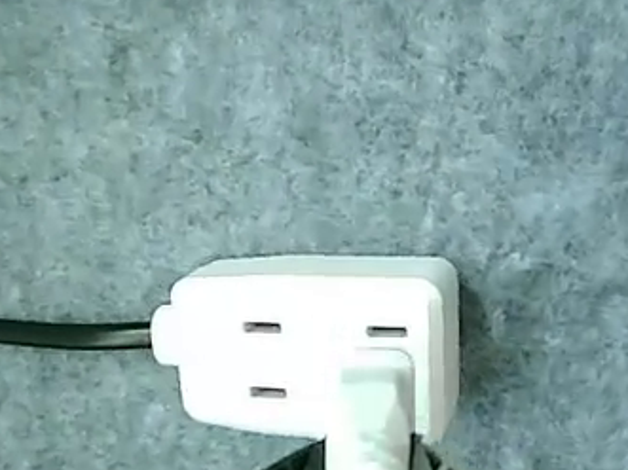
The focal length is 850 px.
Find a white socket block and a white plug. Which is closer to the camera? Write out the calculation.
White socket block: pixel (291, 338), depth ≈ 14.8 cm
White plug: pixel (374, 417), depth ≈ 12.8 cm
Compare the depths: 12.8 < 14.8
Answer: white plug
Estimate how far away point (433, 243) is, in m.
0.155
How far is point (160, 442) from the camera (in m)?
0.180
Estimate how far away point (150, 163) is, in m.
0.160
